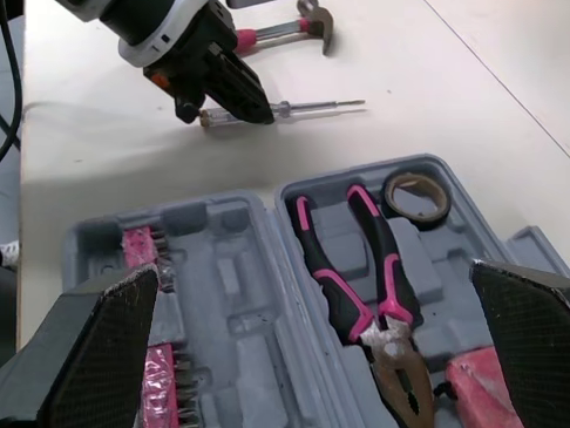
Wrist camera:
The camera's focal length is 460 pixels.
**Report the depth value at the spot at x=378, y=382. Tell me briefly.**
221 millimetres.

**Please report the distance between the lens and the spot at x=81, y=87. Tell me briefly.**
The spot at x=81, y=87 sits about 386 millimetres away.

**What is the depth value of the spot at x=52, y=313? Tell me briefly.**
Roughly 69 millimetres from the viewpoint.

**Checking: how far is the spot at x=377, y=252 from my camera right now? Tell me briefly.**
267 millimetres from the camera.

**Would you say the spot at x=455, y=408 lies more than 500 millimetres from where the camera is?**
no

